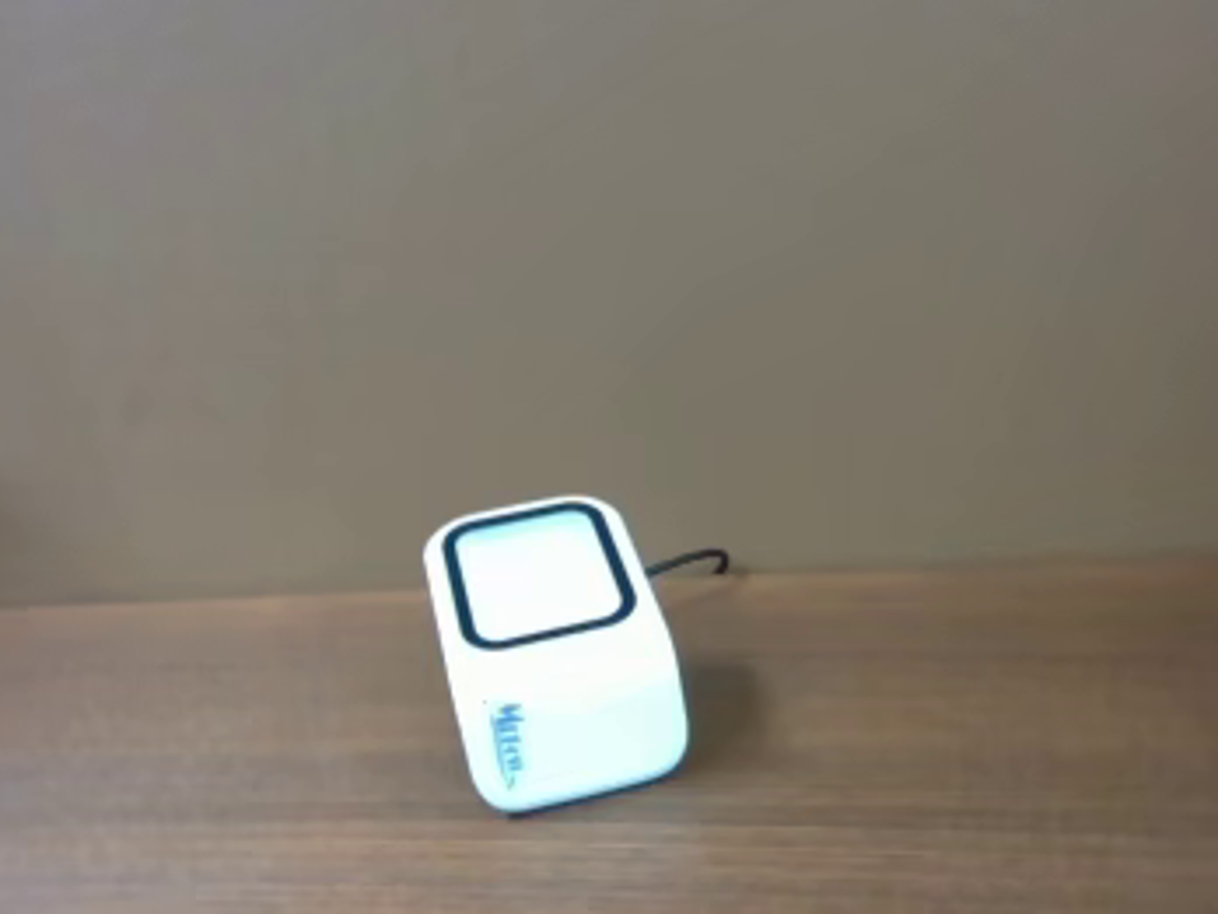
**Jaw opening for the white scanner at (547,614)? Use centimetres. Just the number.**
8.6

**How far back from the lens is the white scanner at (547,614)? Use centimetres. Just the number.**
46.1

